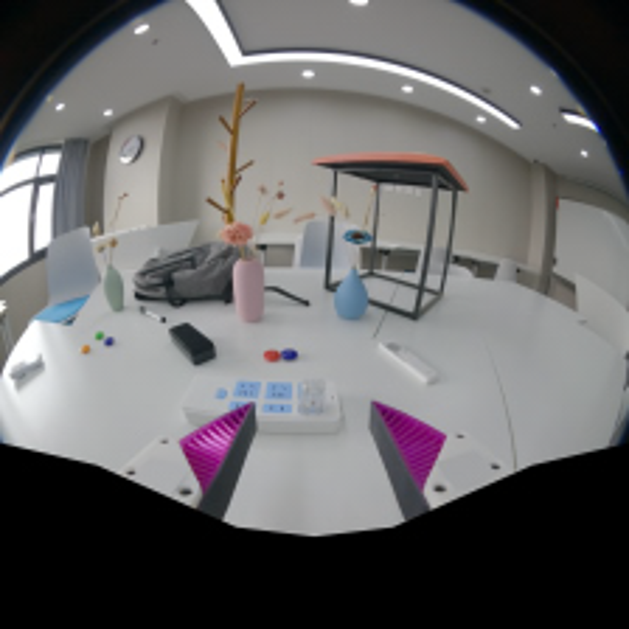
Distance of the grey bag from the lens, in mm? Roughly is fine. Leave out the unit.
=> 682
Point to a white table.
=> 478,394
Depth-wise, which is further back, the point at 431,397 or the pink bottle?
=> pink bottle
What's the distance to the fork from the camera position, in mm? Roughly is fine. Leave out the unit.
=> Fork not visible.
